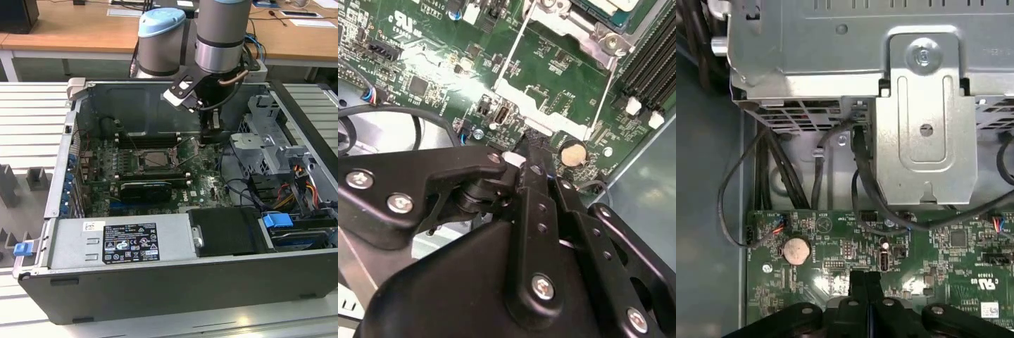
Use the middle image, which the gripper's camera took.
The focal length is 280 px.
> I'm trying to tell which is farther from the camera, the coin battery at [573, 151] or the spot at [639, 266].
the coin battery at [573, 151]
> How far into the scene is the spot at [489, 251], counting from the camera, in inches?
2.9 inches
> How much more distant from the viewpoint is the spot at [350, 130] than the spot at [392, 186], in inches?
4.9 inches
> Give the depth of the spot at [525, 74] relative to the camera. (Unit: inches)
7.3 inches
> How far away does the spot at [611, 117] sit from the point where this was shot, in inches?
7.9 inches
